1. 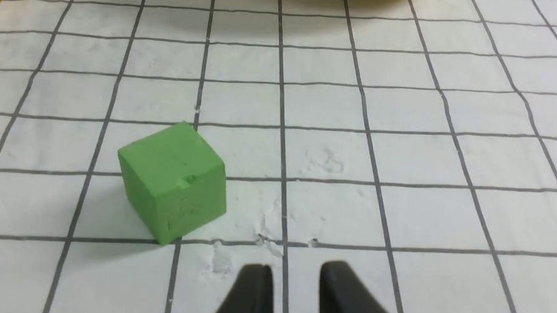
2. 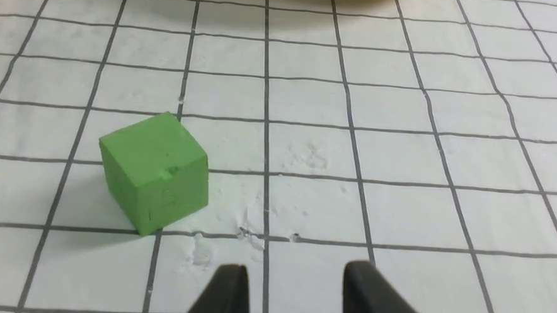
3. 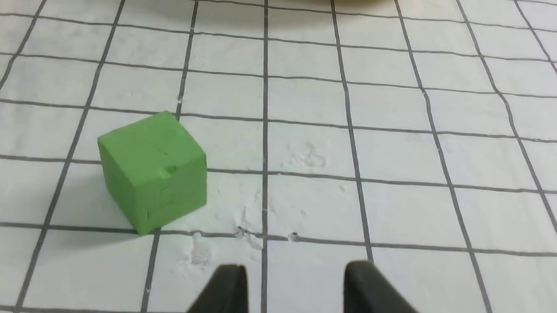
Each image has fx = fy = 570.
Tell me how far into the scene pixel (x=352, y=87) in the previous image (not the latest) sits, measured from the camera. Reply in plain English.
It's about 34.5cm away.

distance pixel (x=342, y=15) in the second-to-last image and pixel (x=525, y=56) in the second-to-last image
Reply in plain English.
Roughly 12.6cm.

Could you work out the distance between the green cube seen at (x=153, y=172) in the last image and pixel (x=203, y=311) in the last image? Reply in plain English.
approx 14.3cm

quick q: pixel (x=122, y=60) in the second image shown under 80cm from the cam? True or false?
True.

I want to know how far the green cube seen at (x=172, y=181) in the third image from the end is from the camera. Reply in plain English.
23.4cm, roughly.

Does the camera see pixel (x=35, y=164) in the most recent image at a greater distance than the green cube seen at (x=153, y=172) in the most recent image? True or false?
True.

